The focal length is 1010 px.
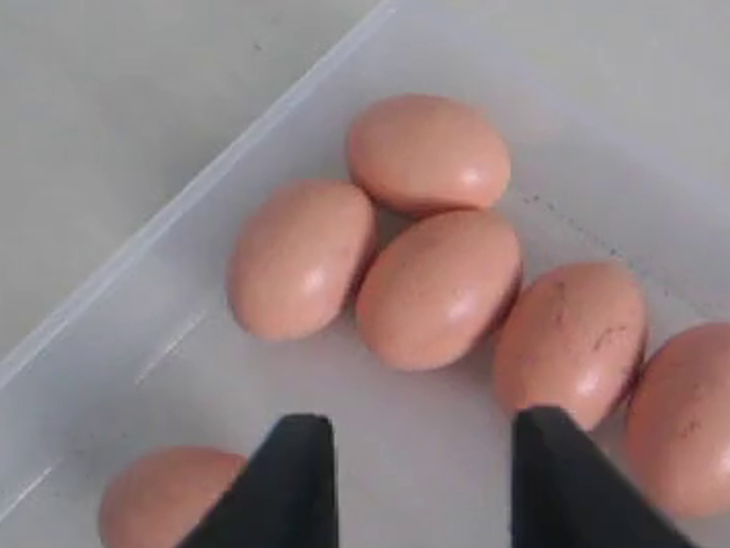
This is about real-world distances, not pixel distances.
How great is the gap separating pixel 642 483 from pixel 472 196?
0.10 meters

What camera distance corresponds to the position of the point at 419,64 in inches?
15.28

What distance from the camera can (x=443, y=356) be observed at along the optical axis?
12.12 inches

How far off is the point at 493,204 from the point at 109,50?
0.17m

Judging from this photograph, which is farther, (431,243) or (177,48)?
(177,48)

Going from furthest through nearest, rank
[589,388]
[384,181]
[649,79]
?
[649,79] → [384,181] → [589,388]

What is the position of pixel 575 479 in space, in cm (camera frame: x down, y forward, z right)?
(2.0, 9.7, 2.0)

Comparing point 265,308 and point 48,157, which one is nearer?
point 265,308

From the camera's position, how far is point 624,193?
36.0 cm

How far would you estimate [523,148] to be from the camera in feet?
1.22

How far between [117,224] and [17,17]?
0.11 meters

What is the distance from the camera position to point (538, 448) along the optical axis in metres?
0.10

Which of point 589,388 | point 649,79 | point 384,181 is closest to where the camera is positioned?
point 589,388

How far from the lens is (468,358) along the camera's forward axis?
0.34 meters

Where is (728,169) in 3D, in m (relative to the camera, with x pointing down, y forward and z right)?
(-0.038, 0.362, 0.133)

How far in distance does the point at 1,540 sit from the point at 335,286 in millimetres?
131

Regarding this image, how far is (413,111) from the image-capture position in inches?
12.98

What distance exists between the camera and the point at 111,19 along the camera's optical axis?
41.2cm

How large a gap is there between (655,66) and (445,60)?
8.1 cm

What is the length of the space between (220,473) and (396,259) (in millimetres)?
80

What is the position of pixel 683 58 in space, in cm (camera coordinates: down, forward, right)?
(-8.4, 38.4, 12.4)

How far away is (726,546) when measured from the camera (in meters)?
0.31

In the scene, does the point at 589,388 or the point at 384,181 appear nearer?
the point at 589,388
